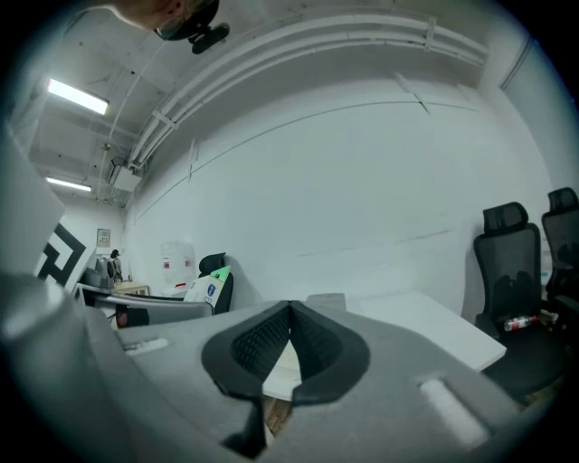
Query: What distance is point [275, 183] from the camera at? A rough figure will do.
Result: 96 centimetres
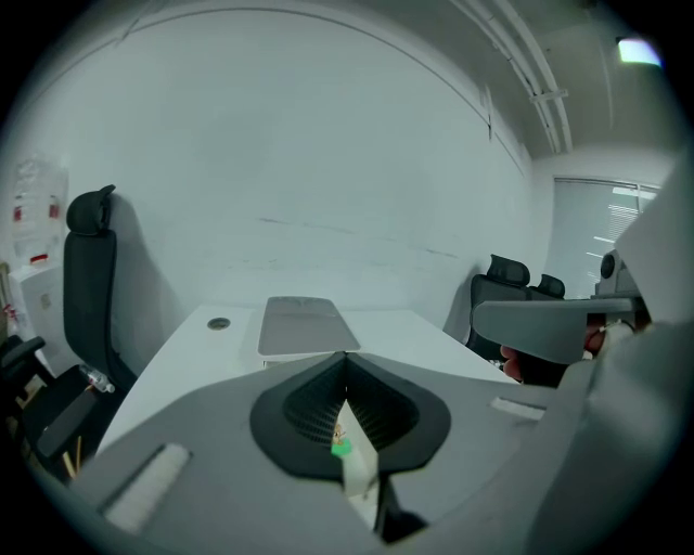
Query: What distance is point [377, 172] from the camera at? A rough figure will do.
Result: 56 centimetres
